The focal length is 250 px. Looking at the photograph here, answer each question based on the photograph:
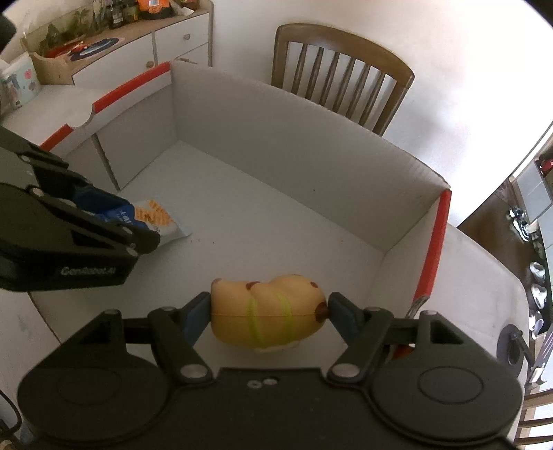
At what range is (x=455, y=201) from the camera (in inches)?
36.04

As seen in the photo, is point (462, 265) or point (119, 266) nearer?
point (119, 266)

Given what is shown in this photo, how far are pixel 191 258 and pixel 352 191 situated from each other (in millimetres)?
150

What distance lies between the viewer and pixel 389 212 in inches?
7.85

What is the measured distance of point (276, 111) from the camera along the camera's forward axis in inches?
7.49

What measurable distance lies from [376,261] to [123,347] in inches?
9.00

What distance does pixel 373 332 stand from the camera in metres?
0.076

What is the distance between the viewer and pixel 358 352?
65 mm

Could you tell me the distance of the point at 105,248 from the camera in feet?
0.323

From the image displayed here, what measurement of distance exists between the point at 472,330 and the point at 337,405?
28.1cm

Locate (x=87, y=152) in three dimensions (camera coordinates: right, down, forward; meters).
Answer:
(-0.162, -0.074, 0.177)

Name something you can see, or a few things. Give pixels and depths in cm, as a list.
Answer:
- yellow spotted squishy toy [266,308]: 12.6 cm

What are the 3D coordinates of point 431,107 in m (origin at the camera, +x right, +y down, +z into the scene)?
(0.552, -0.441, 0.675)

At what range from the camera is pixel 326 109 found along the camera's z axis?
16.9cm

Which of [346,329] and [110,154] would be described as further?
[110,154]

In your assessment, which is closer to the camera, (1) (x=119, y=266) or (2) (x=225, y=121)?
(1) (x=119, y=266)

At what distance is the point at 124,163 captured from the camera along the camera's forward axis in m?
0.228

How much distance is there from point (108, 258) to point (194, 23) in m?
0.931
